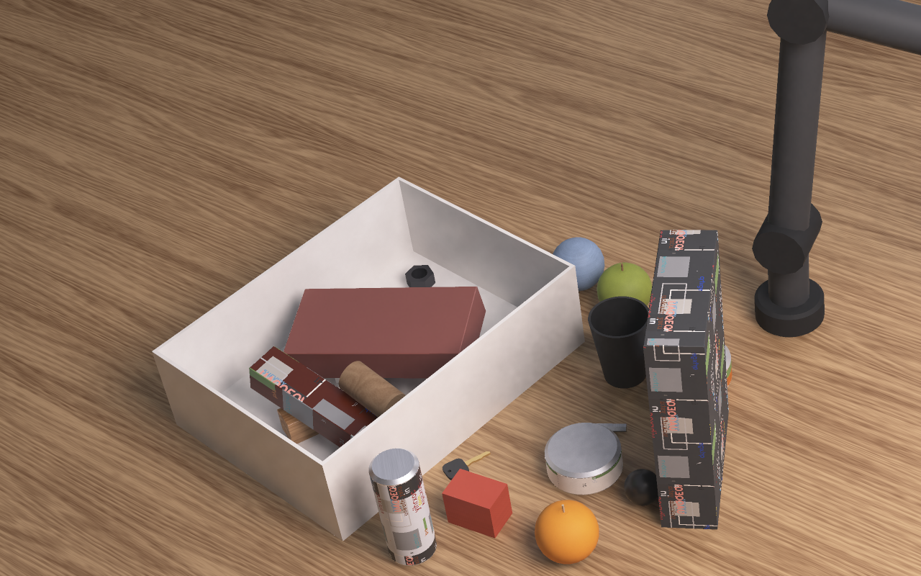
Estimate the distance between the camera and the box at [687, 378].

179 cm

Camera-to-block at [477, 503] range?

194 cm

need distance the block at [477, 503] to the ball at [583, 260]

40 cm

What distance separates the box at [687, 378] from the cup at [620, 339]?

26 cm

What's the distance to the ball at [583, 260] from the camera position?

221 cm

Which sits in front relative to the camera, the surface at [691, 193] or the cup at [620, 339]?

The cup at [620, 339]

